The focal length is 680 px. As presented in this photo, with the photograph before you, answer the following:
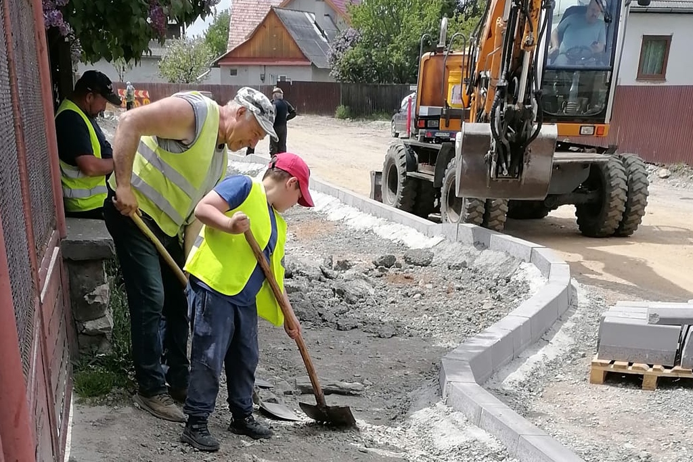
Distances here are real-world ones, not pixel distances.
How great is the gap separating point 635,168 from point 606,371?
5.30 m

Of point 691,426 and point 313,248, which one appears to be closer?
point 691,426

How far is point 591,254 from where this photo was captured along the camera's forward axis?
848 cm

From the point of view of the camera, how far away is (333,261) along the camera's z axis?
27.4ft

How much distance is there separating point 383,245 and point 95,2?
5133mm

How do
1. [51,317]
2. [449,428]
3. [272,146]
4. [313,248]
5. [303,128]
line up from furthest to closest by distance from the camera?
[303,128] → [272,146] → [313,248] → [449,428] → [51,317]

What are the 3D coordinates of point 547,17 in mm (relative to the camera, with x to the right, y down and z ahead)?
(2251, -2391, 7629)

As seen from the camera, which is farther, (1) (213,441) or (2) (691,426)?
(2) (691,426)

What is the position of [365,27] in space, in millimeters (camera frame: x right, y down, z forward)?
(989, -10447, 35000)

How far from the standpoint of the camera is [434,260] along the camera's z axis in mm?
8008

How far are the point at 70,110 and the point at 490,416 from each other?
3.27 meters

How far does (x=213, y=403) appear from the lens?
11.2ft

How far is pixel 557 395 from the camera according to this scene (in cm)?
466

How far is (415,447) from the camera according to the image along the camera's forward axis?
388 centimetres

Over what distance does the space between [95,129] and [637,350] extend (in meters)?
4.07

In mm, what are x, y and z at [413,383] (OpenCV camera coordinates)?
(481, 1093, 4875)

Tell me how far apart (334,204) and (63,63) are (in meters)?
5.83

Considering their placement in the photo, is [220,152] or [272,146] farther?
[272,146]

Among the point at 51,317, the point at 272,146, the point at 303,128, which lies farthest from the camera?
the point at 303,128

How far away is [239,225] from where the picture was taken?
3.09 m

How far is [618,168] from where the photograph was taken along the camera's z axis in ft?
29.5

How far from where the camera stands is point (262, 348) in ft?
17.7

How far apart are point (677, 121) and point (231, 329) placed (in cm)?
1568
